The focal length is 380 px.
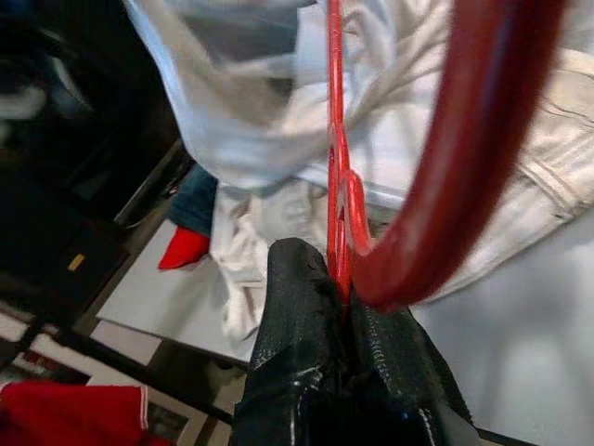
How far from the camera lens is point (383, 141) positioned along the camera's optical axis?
228mm

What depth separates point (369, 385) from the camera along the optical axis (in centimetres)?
5.9

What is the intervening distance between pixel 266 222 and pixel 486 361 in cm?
16.0

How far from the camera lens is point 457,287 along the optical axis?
0.225m

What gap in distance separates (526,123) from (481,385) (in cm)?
18.5

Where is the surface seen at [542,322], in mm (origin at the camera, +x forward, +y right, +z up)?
(187, 123, -52)

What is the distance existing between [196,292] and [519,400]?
0.353m

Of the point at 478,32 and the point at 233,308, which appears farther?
the point at 233,308

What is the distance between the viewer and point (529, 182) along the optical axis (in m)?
0.205

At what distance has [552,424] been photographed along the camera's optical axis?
0.534ft

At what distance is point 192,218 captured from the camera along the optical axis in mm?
403

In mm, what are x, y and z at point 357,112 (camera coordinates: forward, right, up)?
(222, 36, 63)

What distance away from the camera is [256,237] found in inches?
13.55

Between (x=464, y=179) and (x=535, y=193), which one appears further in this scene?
(x=535, y=193)

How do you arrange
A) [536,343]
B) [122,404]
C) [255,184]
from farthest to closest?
[122,404]
[255,184]
[536,343]

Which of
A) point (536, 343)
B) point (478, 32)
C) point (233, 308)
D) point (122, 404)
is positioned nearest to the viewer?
point (478, 32)

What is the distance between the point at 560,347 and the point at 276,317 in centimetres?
17.4

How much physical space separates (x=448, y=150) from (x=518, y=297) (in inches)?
7.54

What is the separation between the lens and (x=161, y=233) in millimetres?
693

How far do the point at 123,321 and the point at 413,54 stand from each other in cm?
54.8

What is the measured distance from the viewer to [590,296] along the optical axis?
179mm

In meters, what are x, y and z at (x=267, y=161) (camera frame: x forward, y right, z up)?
(0.236, -0.018, 0.036)

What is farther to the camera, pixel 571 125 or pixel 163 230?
pixel 163 230
